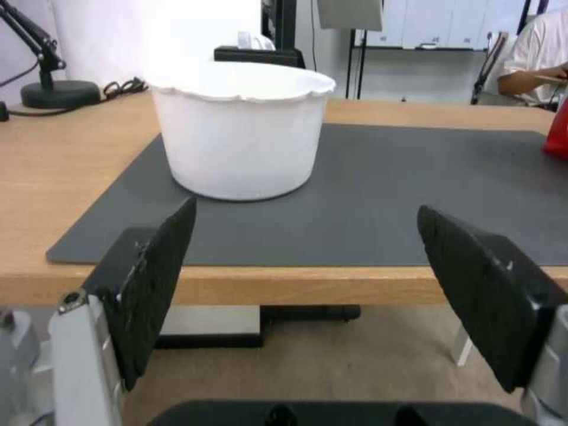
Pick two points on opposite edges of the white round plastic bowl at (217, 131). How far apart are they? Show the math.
Real span ~ 18.4 cm
Edge pixels: (161, 131), (319, 131)
Span in pixels = 319 - 161 = 158 px
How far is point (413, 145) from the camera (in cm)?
53.5
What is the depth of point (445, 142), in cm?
55.9
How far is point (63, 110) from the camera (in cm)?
59.6
